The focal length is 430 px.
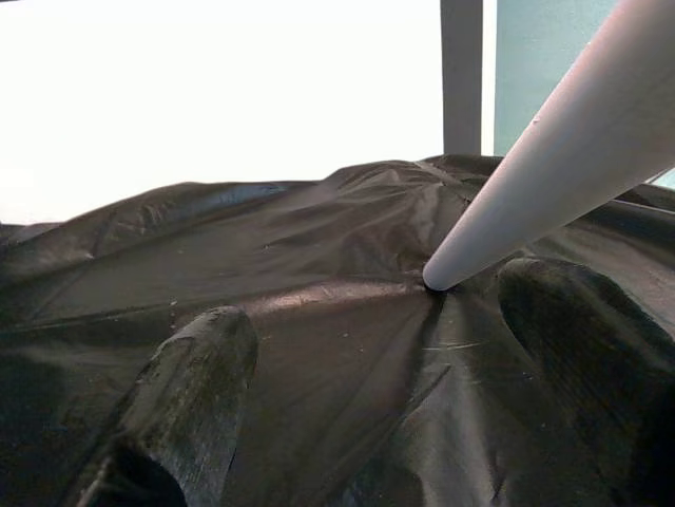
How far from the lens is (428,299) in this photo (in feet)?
0.463

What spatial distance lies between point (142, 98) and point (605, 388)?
0.624 m

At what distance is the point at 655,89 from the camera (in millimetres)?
86

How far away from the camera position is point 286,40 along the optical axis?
1.751 ft

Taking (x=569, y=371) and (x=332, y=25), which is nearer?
(x=569, y=371)

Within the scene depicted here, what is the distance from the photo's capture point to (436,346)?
12.6cm

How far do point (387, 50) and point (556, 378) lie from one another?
533 millimetres

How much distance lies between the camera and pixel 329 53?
1.766 feet

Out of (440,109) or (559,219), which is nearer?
(559,219)

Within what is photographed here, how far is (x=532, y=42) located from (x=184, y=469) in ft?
2.010

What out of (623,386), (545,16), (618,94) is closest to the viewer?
(623,386)

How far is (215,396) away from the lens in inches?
2.91

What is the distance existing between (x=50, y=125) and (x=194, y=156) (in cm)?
20.3

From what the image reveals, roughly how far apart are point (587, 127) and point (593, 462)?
0.071 m

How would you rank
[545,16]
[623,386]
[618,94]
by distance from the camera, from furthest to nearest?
[545,16], [618,94], [623,386]

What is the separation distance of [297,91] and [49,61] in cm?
32.8

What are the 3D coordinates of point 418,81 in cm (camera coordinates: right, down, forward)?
(10.2, -21.7, 55.0)

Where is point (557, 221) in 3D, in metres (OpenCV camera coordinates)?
(0.058, -0.008, 0.113)

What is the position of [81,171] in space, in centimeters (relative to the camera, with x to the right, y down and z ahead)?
(-36.7, -11.1, 60.6)

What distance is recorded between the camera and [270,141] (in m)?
0.580

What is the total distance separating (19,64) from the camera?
55.8 cm

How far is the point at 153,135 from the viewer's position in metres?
0.583
